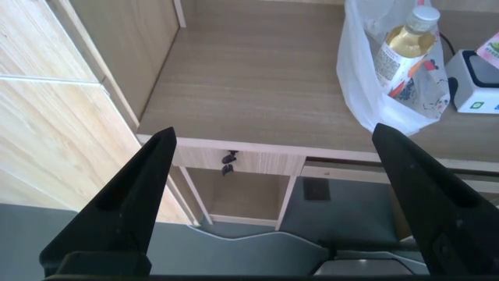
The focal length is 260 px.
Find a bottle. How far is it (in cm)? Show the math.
Position in the image: (408, 44)
Opposite edges: (387, 36), (422, 59)
Apparent span = √((422 - 387)² + (59 - 36)²) = 42 px
Real span ≈ 6.5 cm
Depth = focal length × real span / apparent span = 260 × 6.5 / 42 = 40.2 cm
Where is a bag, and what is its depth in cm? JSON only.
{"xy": [408, 112], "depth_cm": 38.9}
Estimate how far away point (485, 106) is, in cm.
48.7
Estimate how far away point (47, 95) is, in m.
0.422
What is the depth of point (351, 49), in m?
0.465
